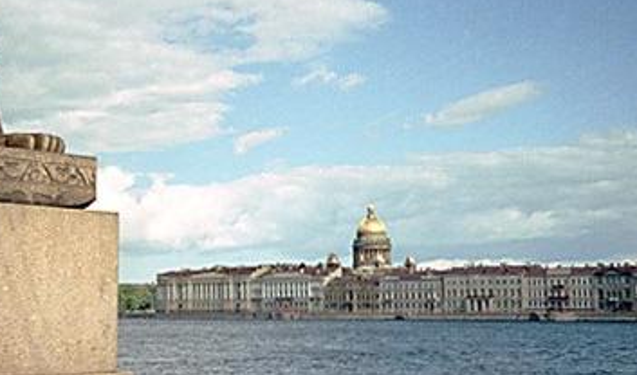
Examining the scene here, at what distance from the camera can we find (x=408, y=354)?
57741mm

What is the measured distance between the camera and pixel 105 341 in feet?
17.6

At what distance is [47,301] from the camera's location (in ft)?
16.8

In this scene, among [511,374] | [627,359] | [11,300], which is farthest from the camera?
[627,359]

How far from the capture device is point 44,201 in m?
5.19

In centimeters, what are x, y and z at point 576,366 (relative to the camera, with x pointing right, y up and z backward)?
(1051, -733, -4791)

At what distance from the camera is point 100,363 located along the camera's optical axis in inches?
210

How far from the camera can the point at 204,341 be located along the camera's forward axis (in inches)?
2891

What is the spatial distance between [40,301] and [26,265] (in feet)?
0.62

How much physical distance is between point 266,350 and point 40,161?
54.2 meters

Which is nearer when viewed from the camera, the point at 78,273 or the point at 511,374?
the point at 78,273

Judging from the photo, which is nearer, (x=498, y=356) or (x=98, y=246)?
(x=98, y=246)

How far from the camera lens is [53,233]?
16.9ft

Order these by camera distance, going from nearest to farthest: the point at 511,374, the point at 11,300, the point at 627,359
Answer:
the point at 11,300
the point at 511,374
the point at 627,359

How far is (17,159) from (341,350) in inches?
2242

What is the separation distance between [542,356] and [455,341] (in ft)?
68.4

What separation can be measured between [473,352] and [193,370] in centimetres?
2520

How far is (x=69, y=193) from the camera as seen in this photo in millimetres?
5303

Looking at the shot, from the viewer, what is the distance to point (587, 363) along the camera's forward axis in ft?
167

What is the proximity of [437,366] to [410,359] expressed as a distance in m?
5.87

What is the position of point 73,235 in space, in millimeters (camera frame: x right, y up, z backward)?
(-1131, -222, -5222)

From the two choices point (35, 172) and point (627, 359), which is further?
point (627, 359)

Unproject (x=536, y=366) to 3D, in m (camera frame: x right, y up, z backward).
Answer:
(8.87, -7.31, -47.70)
